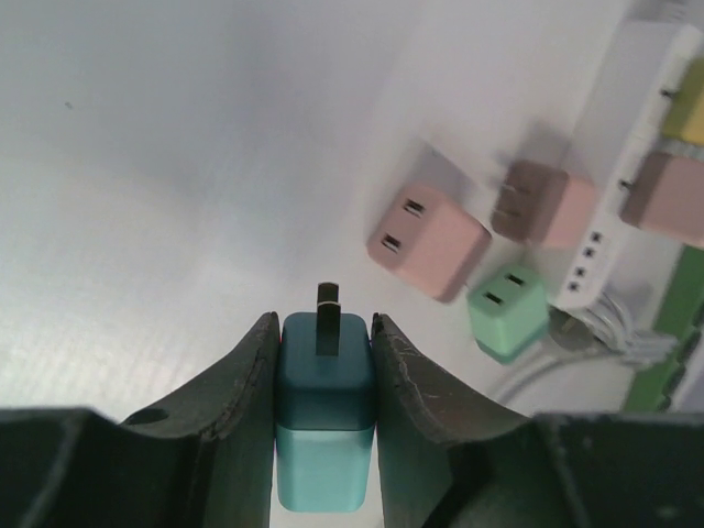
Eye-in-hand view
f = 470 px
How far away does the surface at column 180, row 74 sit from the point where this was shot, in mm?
143 millimeters
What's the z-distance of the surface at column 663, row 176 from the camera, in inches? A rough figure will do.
10 inches
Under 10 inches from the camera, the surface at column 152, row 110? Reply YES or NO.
YES
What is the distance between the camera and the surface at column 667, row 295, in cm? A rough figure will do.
45 centimeters
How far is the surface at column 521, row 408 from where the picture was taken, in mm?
387 millimeters
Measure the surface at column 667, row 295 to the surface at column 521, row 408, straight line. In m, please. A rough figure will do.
0.19 meters
